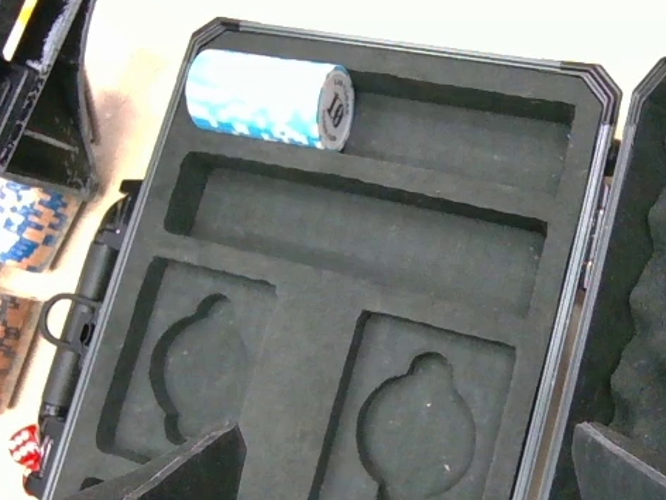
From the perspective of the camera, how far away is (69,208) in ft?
1.20

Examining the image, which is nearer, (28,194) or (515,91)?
(515,91)

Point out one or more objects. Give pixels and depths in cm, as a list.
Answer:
- red dice (27, 445): 34.7 cm

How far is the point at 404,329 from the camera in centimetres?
25.8

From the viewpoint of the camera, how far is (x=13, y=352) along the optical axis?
14.19 inches

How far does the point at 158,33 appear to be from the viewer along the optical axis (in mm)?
399

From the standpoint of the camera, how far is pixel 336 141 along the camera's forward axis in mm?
289

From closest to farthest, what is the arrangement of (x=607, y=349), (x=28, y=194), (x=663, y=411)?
1. (x=663, y=411)
2. (x=607, y=349)
3. (x=28, y=194)

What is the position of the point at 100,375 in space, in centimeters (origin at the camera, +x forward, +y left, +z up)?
(29.5, 10.6, -5.8)

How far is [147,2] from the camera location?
408mm

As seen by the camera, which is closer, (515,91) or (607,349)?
(607,349)

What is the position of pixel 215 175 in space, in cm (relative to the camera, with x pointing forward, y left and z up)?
(31.9, 5.7, 3.6)

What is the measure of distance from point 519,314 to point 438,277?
40mm

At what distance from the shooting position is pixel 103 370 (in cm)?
29.6

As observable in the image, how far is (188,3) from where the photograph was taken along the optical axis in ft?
1.30

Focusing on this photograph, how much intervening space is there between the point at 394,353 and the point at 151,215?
0.14m

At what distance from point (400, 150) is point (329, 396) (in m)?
0.12

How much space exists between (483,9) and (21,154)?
244 mm
